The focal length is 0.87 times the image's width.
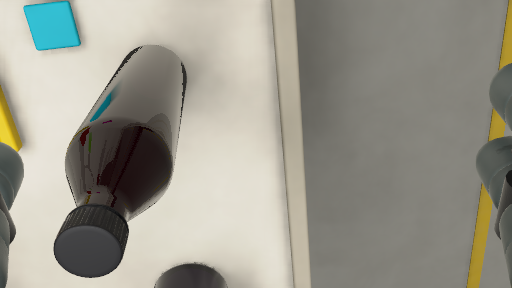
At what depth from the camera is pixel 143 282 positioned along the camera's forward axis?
0.62m

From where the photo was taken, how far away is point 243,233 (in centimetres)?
59.7

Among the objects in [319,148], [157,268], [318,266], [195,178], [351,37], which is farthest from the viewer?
[318,266]

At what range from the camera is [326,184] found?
150.2 centimetres

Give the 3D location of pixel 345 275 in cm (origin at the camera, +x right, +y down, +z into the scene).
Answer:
(33.9, 49.7, 168.7)

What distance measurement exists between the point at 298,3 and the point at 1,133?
92.8cm

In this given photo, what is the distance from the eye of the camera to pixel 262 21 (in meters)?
0.48

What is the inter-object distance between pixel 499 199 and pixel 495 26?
1.41m

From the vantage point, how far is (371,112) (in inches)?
55.17

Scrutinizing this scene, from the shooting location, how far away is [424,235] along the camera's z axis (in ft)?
5.38

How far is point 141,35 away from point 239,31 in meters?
0.10

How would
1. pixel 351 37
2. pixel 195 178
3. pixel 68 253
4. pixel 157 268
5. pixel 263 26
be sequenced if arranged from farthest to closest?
pixel 351 37
pixel 157 268
pixel 195 178
pixel 263 26
pixel 68 253

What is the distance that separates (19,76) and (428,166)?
133.6cm

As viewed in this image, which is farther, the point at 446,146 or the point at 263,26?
the point at 446,146

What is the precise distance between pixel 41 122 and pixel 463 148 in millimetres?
1361

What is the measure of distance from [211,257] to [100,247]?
1.313ft

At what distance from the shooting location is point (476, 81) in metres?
1.39

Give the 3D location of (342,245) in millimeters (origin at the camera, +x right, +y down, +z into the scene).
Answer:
(315, 369, 1622)

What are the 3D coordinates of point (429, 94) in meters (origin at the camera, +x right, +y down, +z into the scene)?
(0.542, -0.155, 1.393)

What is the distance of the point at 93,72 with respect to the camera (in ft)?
1.59

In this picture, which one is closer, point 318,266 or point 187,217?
point 187,217

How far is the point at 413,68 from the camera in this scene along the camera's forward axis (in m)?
1.35

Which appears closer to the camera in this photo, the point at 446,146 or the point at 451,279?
the point at 446,146
